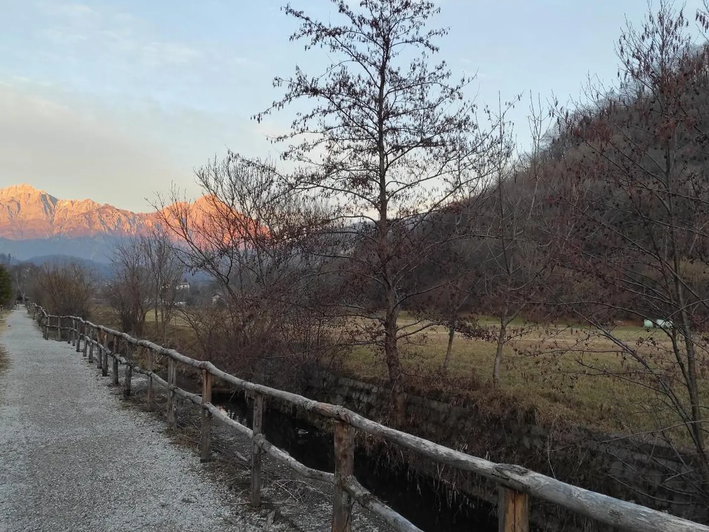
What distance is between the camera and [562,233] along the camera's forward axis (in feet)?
22.0

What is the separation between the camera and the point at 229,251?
18022mm

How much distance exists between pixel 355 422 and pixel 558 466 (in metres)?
5.38

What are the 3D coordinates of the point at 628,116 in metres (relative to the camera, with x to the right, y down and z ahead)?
(3.19, -1.74, 6.27)

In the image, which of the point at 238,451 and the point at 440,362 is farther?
the point at 440,362

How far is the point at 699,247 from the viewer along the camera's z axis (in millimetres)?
5885

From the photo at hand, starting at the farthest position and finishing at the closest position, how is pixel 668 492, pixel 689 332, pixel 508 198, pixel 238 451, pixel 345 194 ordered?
pixel 508 198
pixel 345 194
pixel 238 451
pixel 668 492
pixel 689 332

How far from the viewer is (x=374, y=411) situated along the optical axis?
504 inches

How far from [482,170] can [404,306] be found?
3.30 meters

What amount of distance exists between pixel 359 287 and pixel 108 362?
8.47m

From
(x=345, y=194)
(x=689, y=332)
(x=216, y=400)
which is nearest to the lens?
(x=689, y=332)

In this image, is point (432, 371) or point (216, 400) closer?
point (432, 371)

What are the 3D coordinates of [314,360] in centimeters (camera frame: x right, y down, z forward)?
(-106, 256, 1480)

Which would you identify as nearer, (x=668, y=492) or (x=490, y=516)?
(x=668, y=492)

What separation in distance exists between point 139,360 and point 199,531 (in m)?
16.8

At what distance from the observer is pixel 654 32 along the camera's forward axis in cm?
598

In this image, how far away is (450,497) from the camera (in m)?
9.29

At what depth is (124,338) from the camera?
462 inches

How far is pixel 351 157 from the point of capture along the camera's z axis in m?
11.1

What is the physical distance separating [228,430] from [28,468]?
3.70 m

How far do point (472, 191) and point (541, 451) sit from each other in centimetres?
534

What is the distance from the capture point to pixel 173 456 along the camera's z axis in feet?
23.1

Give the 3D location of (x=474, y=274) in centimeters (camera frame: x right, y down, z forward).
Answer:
(245, 17, 1104)
